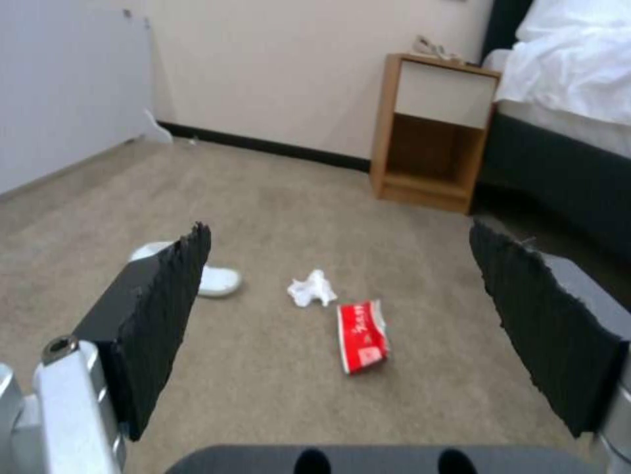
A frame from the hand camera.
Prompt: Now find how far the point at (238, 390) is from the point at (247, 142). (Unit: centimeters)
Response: 123.3 cm

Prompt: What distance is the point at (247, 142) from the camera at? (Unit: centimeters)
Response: 160.9 cm

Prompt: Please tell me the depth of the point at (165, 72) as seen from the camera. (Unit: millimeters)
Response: 1532 mm

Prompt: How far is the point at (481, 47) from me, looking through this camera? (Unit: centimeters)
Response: 142.0 cm

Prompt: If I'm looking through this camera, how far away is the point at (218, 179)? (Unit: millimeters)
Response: 1244 mm

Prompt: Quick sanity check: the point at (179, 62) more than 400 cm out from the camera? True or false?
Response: false

